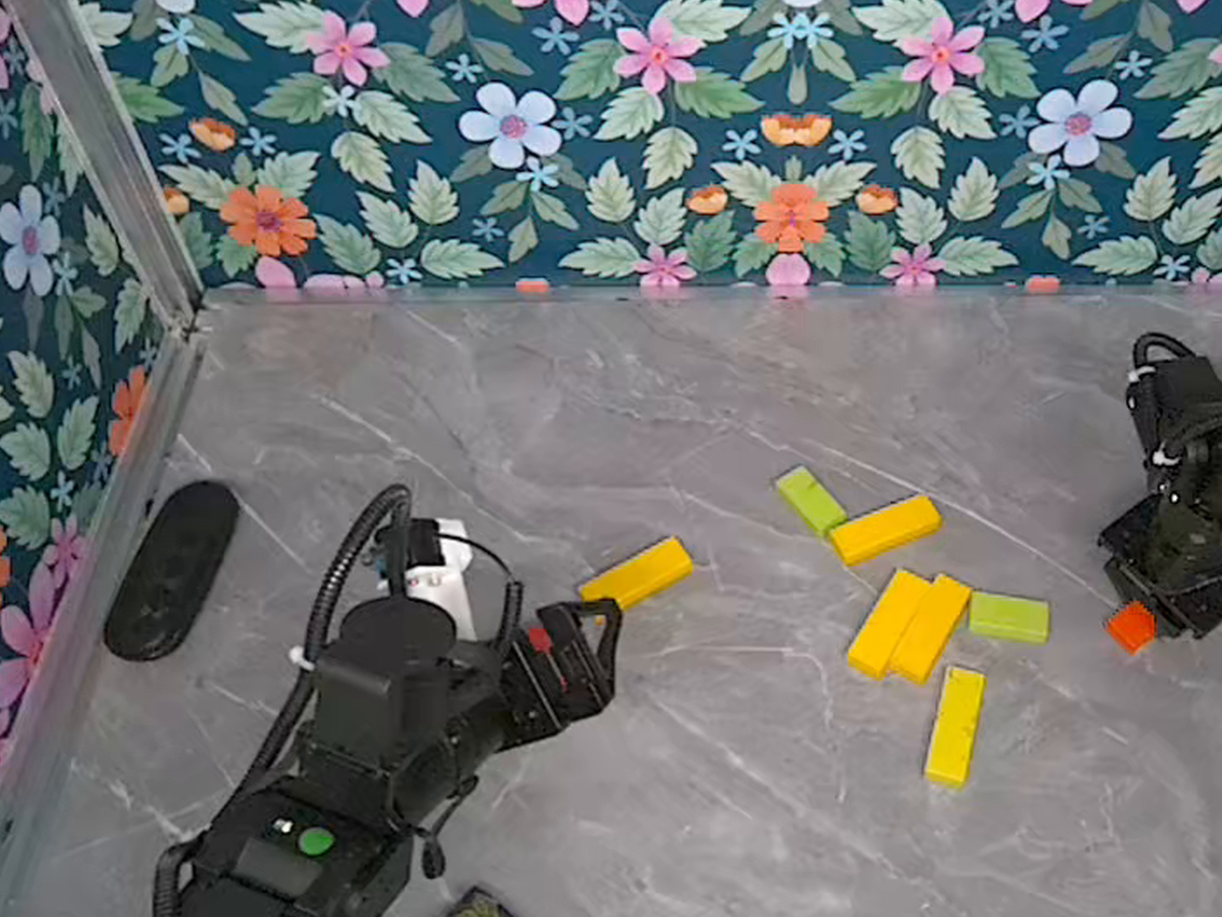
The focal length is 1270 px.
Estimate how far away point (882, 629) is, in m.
0.99
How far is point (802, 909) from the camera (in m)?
0.86
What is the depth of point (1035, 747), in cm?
93.6
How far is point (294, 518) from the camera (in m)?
1.07
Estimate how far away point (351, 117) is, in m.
1.11
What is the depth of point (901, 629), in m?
0.99
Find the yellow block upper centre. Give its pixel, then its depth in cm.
(908, 521), 105.4 cm
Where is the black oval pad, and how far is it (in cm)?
(184, 532), 101.4 cm
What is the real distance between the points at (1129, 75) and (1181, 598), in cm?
45.8
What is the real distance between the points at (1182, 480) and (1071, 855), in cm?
29.0
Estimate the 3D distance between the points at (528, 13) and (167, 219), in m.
0.42
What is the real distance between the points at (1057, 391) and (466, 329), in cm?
55.5
